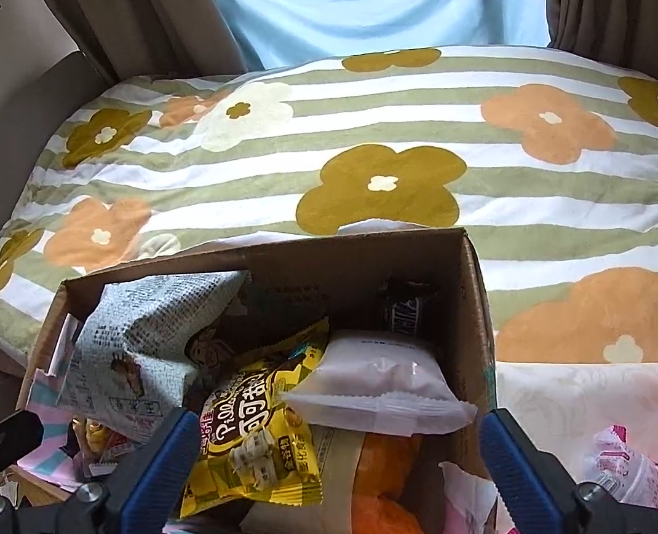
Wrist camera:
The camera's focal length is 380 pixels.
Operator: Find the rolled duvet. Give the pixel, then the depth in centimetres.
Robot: I can't tell, because I don't see any rolled duvet.
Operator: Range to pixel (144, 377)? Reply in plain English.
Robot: Pixel (144, 377) has a depth from the camera of 16.2 centimetres.
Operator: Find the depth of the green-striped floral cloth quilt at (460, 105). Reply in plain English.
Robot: The depth at the green-striped floral cloth quilt at (460, 105) is 71.4 centimetres.
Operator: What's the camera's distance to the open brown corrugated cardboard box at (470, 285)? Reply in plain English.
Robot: From the viewpoint of this photo, the open brown corrugated cardboard box at (470, 285) is 17.0 centimetres away.
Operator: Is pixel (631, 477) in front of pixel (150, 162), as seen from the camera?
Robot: yes
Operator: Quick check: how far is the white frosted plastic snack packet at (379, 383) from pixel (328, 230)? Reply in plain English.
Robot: A straight line from the white frosted plastic snack packet at (379, 383) to pixel (328, 230) would be 43.8 centimetres long.
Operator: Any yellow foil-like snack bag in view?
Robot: yes
